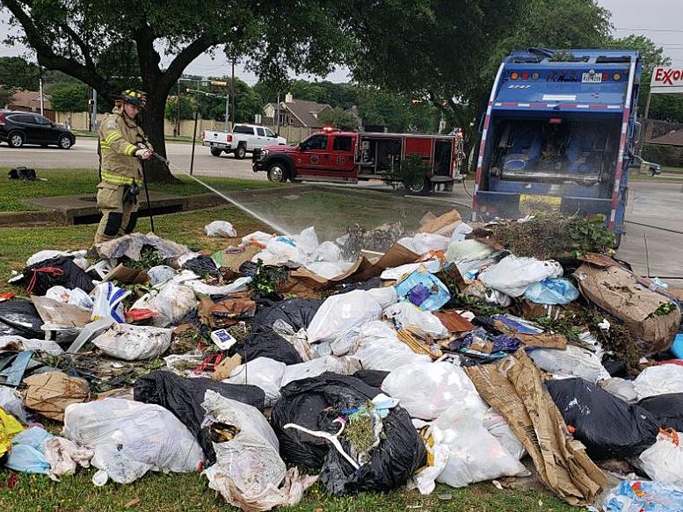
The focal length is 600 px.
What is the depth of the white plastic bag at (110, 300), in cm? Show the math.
Endpoints: (112, 282), (112, 321)
Real size ≈ 30.1 cm
Size in the image = 321 − 282 = 39 px
Distance from the camera = focal length × real size / size in the image = 600 × 30.1 / 39 = 463.1 cm
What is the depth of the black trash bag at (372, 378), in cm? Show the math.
Endpoints: (351, 375), (383, 380)
Real size ≈ 19.6 cm
Size in the image = √((383 − 351)² + (380 − 375)²) = 32 px
Distance from the camera = focal length × real size / size in the image = 600 × 19.6 / 32 = 367.5 cm
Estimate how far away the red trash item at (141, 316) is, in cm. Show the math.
Endpoints: (124, 316), (155, 314)
Real size ≈ 23.6 cm
Size in the image = √((155 − 124)² + (316 − 314)²) = 31 px
Distance from the camera = focal length × real size / size in the image = 600 × 23.6 / 31 = 456.8 cm
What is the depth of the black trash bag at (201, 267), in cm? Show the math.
Endpoints: (187, 259), (220, 275)
Real size ≈ 33.9 cm
Size in the image = √((220 − 187)² + (275 − 259)²) = 37 px
Distance from the camera = focal length × real size / size in the image = 600 × 33.9 / 37 = 549.7 cm
